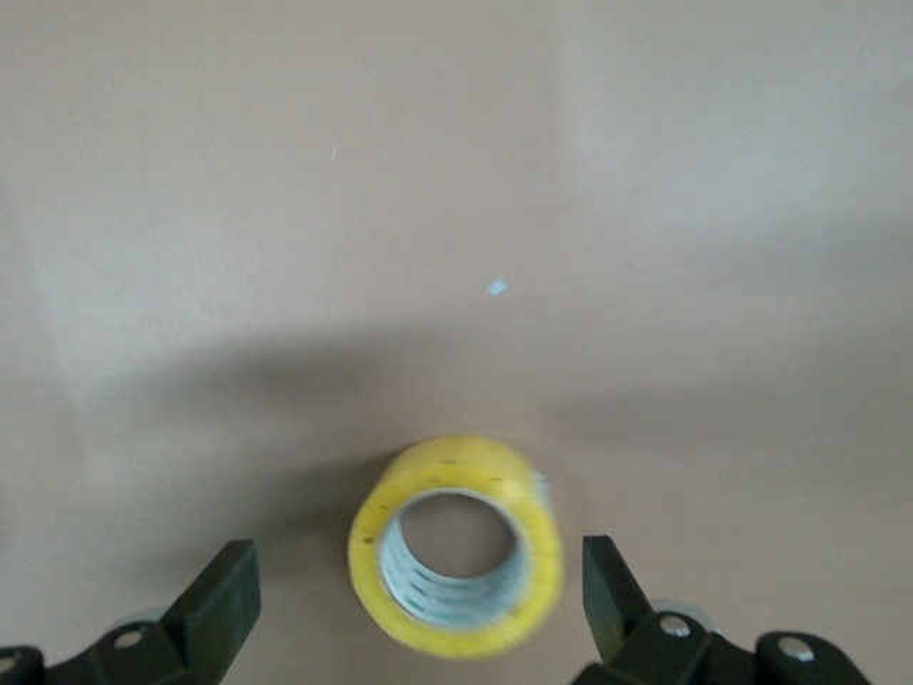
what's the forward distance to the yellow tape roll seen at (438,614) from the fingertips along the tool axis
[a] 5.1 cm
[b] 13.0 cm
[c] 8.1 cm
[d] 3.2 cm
b
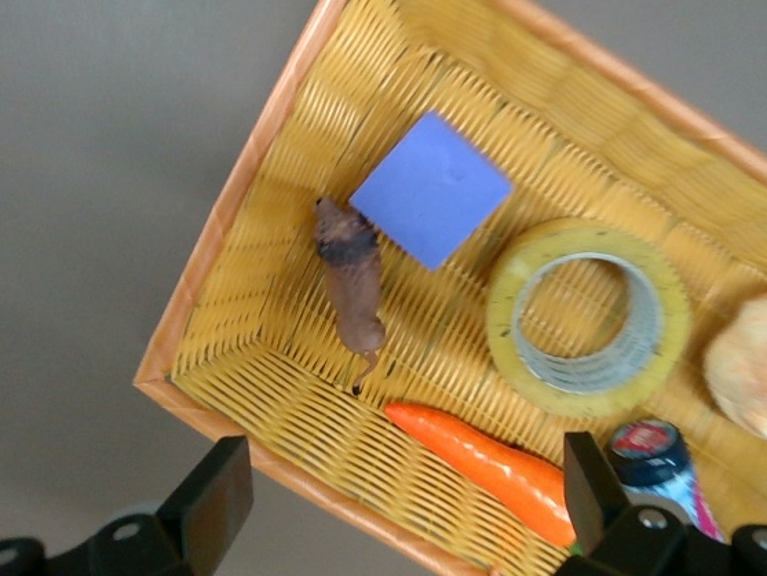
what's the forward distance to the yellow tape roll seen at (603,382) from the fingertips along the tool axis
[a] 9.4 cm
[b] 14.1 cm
b
